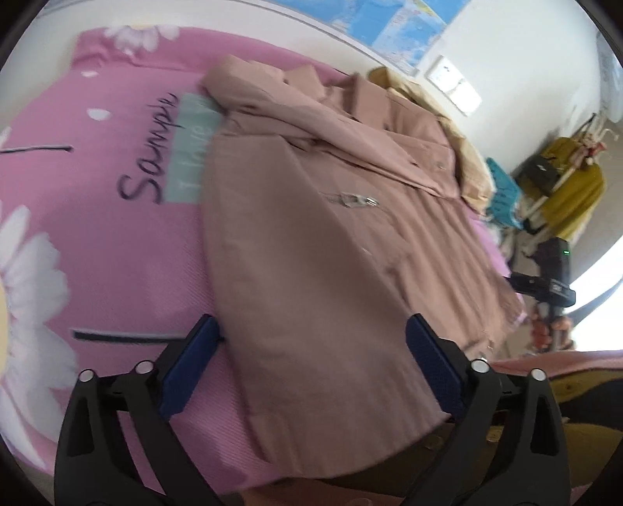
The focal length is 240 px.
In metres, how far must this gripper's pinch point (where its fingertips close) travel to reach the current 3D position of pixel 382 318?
0.041

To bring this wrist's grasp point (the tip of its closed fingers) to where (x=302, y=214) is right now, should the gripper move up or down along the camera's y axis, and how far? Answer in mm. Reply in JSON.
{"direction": "up", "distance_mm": 60}

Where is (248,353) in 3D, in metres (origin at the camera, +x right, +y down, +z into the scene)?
(-0.031, 0.048, 0.106)

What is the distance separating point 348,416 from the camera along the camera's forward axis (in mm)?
100

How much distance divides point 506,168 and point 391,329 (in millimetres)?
1286

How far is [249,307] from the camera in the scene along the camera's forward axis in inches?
4.59

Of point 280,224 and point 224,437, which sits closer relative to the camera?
point 224,437

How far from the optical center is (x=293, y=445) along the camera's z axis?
88mm

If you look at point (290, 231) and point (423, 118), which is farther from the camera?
point (423, 118)

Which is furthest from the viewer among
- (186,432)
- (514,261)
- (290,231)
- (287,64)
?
(514,261)

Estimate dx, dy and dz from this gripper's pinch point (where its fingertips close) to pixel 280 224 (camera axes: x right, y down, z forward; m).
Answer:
(-0.019, -0.053, 0.017)

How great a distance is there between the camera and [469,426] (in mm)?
40

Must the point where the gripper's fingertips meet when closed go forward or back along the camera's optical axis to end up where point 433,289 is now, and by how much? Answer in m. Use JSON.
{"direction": "forward", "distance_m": 0.081}

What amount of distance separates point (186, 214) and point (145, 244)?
35 mm

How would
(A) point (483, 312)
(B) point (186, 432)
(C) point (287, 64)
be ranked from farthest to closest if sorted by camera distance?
(C) point (287, 64), (A) point (483, 312), (B) point (186, 432)

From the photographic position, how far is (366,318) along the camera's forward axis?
5.11 inches

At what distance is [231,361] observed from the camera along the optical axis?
106mm

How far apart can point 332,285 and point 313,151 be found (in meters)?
0.158

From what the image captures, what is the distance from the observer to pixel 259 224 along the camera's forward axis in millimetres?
145

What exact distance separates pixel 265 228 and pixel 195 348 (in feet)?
0.272

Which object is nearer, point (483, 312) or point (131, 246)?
point (131, 246)

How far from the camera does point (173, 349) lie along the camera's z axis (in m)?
0.076

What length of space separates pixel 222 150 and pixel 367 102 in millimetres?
318

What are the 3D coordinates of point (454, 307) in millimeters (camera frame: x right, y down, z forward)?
(149, 56, 215)

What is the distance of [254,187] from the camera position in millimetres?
158

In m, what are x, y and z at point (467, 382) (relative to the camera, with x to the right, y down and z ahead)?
(0.051, 0.042, 0.058)

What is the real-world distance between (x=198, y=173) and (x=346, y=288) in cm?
13.7
